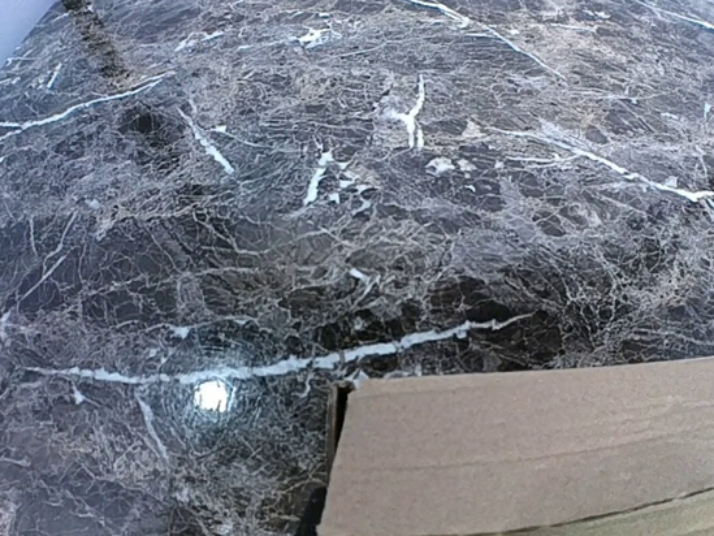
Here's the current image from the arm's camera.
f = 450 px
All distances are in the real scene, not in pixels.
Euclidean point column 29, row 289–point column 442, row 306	25.2 centimeters
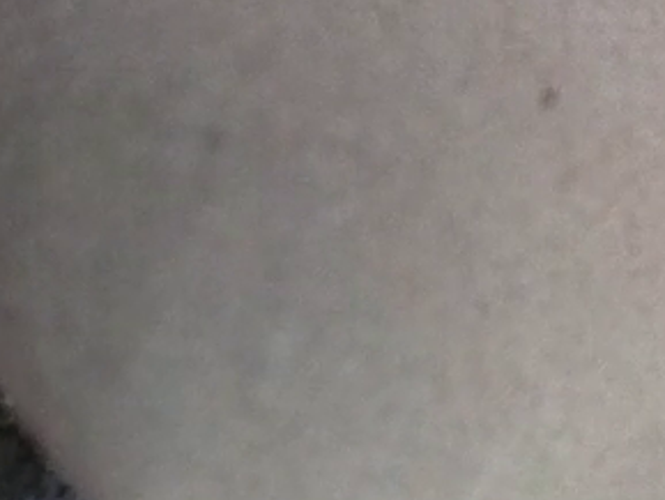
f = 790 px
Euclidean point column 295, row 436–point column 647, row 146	6.5 centimeters
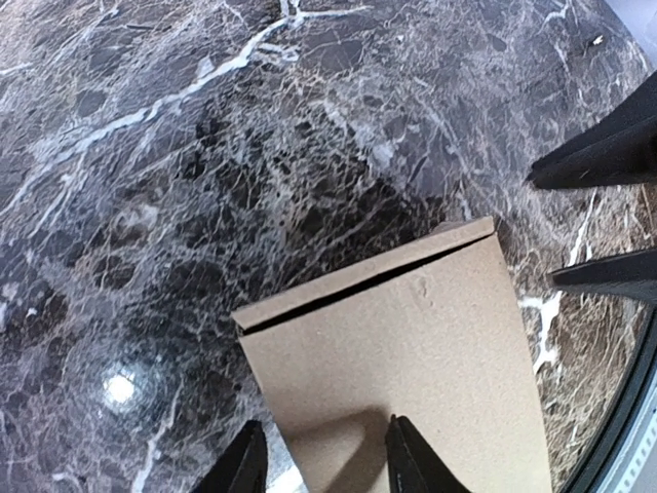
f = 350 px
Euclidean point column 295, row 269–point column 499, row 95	16.3 centimeters
